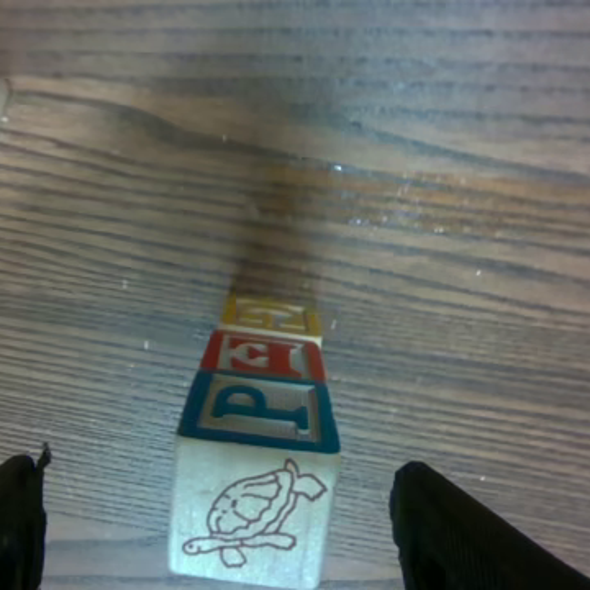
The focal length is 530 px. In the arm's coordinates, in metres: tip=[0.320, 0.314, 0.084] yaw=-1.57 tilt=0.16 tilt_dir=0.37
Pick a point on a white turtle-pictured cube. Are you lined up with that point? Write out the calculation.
White turtle-pictured cube: at (258, 523)
Where the gripper would land: (230, 487)
Offset right in the image ≈ 0.005 m
Offset up in the image ≈ -0.007 m
Image right, in the arm's axes = (cos(yaw), sin(yaw)) = (cos(-1.57), sin(-1.57)) = (0.001, -1.000)
Image up, in the arm's axes = (-sin(yaw), cos(yaw)) = (1.000, 0.001)
Move = offset right · image right + offset up · image up = 0.005 · (0.001, -1.000) + (-0.007) · (1.000, 0.001) = (-0.007, -0.005) m
New position = tip + move = (0.320, 0.314) + (-0.007, -0.005) = (0.313, 0.309) m
Distance to move = √((-0.007)² + (-0.005)²) = 0.009 m
Lined up (within 0.02 m)? 0.009 < 0.02, so yes
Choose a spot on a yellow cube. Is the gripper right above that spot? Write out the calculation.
Yellow cube: at (271, 308)
Where the gripper would land: (230, 487)
Offset right in the image ≈ 0.008 m
Offset up in the image ≈ 0.008 m
Image right, in the arm's axes = (cos(yaw), sin(yaw)) = (cos(-1.57), sin(-1.57)) = (0.001, -1.000)
Image up, in the arm's axes = (-sin(yaw), cos(yaw)) = (1.000, 0.001)
Move = offset right · image right + offset up · image up = 0.008 · (0.001, -1.000) + 0.008 · (1.000, 0.001) = (0.008, -0.008) m
New position = tip + move = (0.320, 0.314) + (0.008, -0.008) = (0.328, 0.306) m
Distance to move = √(0.008² + (-0.008)²) = 0.011 m
Lined up (within 0.02 m)? 0.011 < 0.02, so yes
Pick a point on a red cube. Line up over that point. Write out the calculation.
Red cube: at (266, 354)
Where the gripper would land: (230, 487)
Offset right in the image ≈ 0.006 m
Offset up in the image ≈ 0.008 m
Image right, in the arm's axes = (cos(yaw), sin(yaw)) = (cos(-1.57), sin(-1.57)) = (0.001, -1.000)
Image up, in the arm's axes = (-sin(yaw), cos(yaw)) = (1.000, 0.001)
Move = offset right · image right + offset up · image up = 0.006 · (0.001, -1.000) + 0.008 · (1.000, 0.001) = (0.008, -0.006) m
New position = tip + move = (0.320, 0.314) + (0.008, -0.006) = (0.328, 0.308) m
Distance to move = √(0.008² + (-0.006)²) = 0.010 m
Lined up before moving (within 0.02 m)? 0.010 < 0.02, so yes
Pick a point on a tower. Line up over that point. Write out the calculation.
Tower: at (258, 443)
Where the gripper would land: (230, 487)
Offset right in the image ≈ 0.005 m
Offset up in the image ≈ 0.009 m
Image right, in the arm's axes = (cos(yaw), sin(yaw)) = (cos(-1.57), sin(-1.57)) = (0.001, -1.000)
Image up, in the arm's axes = (-sin(yaw), cos(yaw)) = (1.000, 0.001)
Move = offset right · image right + offset up · image up = 0.005 · (0.001, -1.000) + 0.009 · (1.000, 0.001) = (0.009, -0.005) m
New position = tip + move = (0.320, 0.314) + (0.009, -0.005) = (0.329, 0.309) m
Distance to move = √(0.009² + (-0.005)²) = 0.010 m
Lined up before moving (within 0.02 m)? 0.010 < 0.02, so yes
